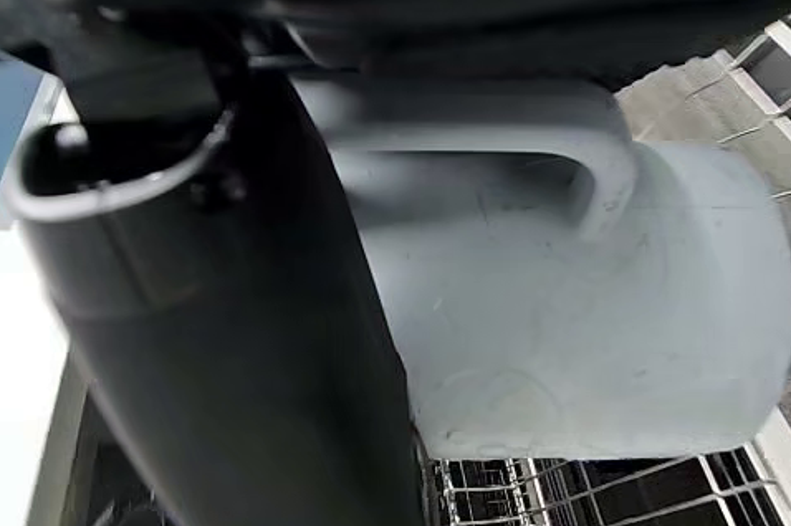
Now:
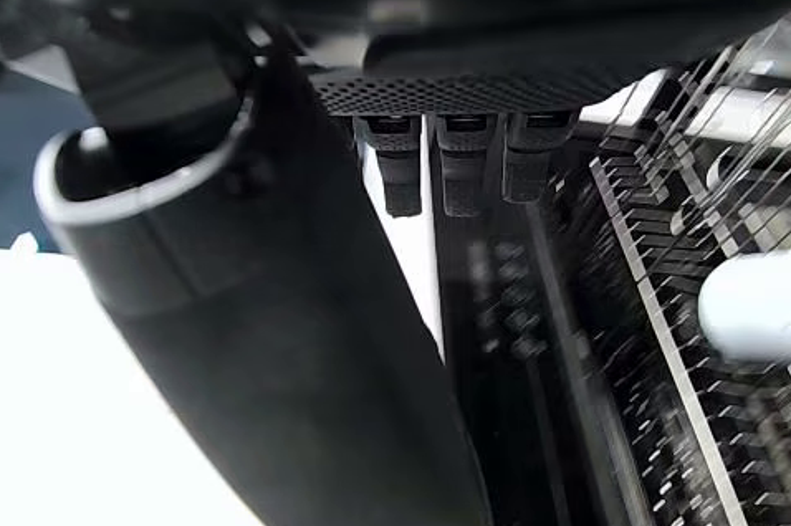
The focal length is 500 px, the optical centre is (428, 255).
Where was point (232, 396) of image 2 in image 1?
on the gripper
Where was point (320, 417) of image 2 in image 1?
on the gripper
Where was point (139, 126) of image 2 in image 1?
on the gripper
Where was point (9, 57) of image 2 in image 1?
on the gripper
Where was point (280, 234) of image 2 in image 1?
on the gripper
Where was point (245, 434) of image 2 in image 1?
on the gripper
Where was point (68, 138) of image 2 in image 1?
on the gripper
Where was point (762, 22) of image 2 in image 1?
on the gripper
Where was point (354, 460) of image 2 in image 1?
on the gripper
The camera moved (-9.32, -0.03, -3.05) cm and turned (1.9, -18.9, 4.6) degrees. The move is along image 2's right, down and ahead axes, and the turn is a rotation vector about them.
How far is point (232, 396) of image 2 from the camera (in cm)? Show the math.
Same point in image 1: it moves with the camera, so can't triangulate
Depth by eye ≈ 6.3 cm
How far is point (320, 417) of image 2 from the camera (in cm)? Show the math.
Same point in image 1: it moves with the camera, so can't triangulate
Depth by eye ≈ 6.7 cm
